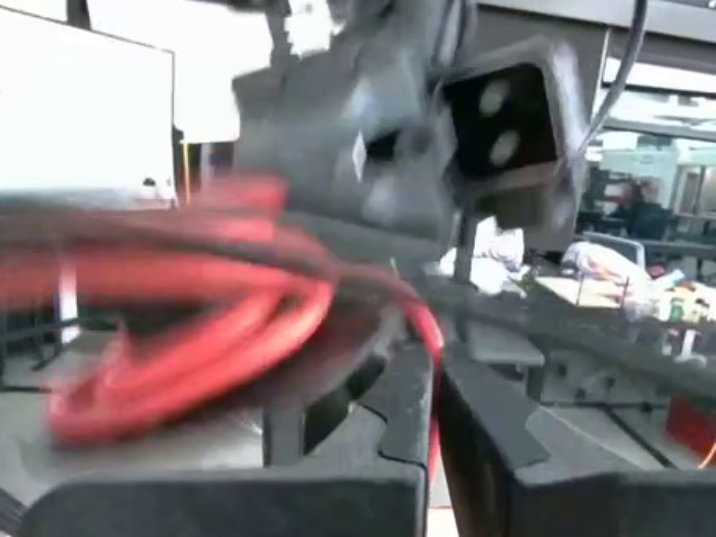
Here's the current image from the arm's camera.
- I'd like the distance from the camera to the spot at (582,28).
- Roughly 318.4 cm from the viewpoint.
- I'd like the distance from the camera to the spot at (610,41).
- Roughly 320.7 cm from the viewpoint.
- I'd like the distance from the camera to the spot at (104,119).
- Roughly 269.7 cm from the viewpoint.
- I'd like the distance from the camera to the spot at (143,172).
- Roughly 292.0 cm from the viewpoint.
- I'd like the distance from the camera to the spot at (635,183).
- Roughly 370.9 cm from the viewpoint.
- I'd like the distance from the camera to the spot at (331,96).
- Roughly 14.3 cm from the viewpoint.
